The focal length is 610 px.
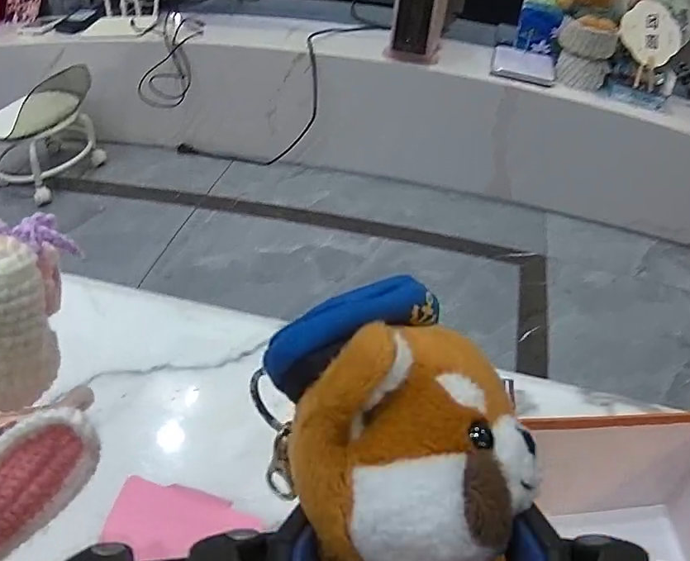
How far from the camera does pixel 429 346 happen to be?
117mm

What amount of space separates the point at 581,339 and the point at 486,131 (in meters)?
0.541

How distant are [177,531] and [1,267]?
25.6 centimetres

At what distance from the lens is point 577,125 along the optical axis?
1314 mm

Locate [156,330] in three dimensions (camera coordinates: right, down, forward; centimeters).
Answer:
(-16.4, 3.9, 52.2)

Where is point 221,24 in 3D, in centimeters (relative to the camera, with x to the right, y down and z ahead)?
(-33.6, -68.2, 152.6)

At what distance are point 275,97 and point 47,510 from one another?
4.564 ft

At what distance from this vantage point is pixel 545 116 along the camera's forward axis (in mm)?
1320

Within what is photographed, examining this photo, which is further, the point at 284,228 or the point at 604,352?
the point at 284,228

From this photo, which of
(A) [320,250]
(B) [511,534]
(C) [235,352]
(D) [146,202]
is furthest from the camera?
(D) [146,202]

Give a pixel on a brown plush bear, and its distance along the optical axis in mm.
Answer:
(424, 461), 108 mm

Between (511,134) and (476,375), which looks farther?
(511,134)

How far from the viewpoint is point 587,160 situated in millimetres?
1358

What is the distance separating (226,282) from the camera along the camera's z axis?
1198 millimetres

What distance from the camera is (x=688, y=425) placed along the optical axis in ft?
1.081

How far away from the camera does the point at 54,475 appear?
6.12 inches

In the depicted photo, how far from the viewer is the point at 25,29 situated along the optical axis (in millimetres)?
1610

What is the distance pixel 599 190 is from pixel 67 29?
1.488m

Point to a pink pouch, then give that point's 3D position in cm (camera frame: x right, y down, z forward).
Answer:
[168, 523], at (-11.5, 14.8, 35.8)
